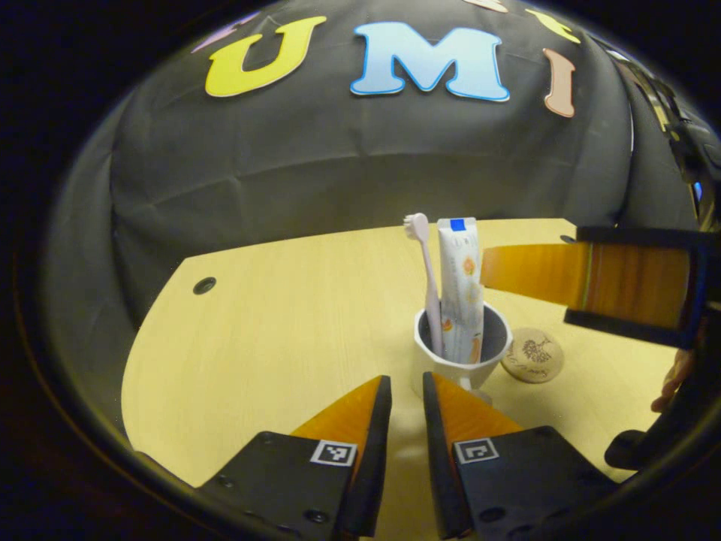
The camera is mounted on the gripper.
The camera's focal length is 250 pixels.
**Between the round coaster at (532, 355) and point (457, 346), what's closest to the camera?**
point (457, 346)

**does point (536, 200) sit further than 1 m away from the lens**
No.

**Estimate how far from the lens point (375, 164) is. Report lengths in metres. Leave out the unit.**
0.499

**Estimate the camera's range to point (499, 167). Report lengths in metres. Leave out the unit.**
0.477

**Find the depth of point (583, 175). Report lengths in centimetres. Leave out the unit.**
43.6

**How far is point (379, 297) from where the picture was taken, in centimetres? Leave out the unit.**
35.7

